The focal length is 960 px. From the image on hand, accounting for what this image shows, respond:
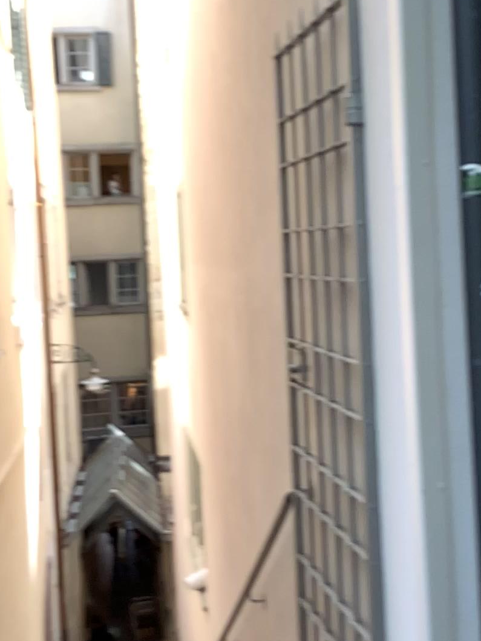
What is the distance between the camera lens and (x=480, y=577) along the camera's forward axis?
2118 millimetres

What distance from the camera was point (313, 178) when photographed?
296 cm

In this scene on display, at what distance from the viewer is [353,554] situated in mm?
2732

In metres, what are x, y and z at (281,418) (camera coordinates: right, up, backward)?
(0.18, -0.44, -4.30)

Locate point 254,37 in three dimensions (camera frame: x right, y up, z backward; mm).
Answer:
(57, 1210, -4043)

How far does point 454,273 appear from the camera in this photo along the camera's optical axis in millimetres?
2057

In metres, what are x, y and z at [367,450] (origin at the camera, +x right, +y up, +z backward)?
(0.34, -0.34, -2.53)

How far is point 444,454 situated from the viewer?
2128mm

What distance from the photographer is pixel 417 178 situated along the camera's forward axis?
6.78 feet

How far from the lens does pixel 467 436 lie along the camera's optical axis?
2.10 meters

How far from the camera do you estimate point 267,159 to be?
3997 mm

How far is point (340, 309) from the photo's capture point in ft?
8.85
